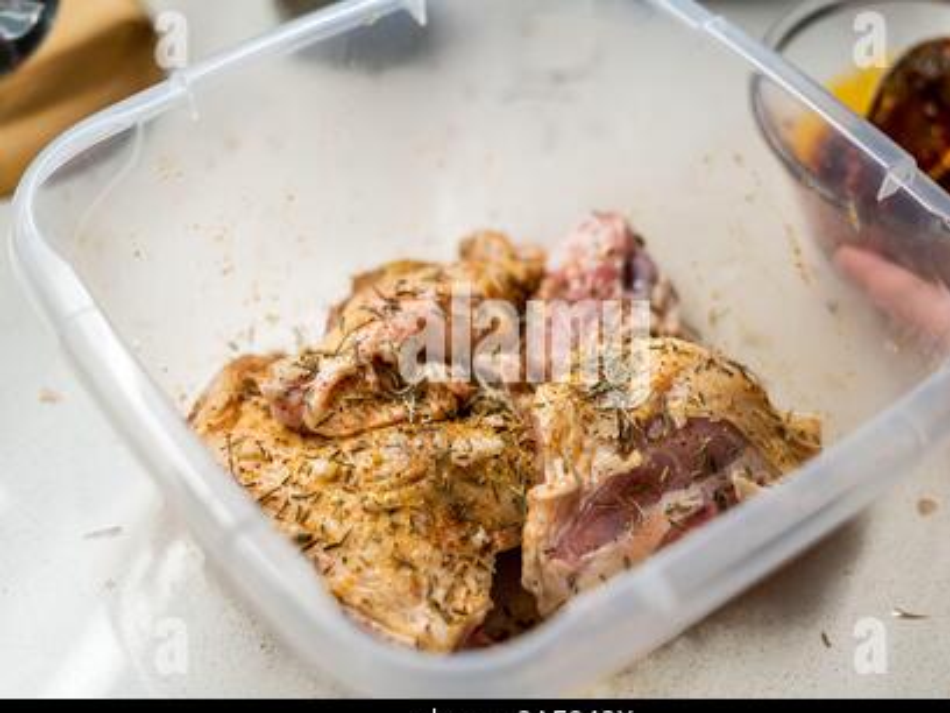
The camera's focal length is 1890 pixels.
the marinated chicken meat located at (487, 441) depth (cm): 60.6
